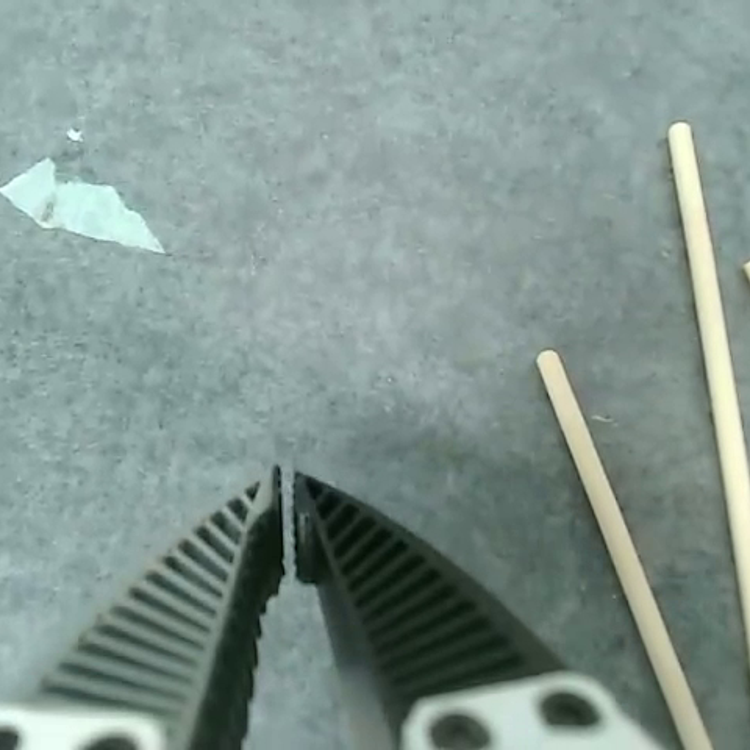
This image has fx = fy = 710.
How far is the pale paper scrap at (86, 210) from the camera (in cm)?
16.2
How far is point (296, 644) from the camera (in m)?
0.144
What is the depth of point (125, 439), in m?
0.155
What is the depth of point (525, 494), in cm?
15.7
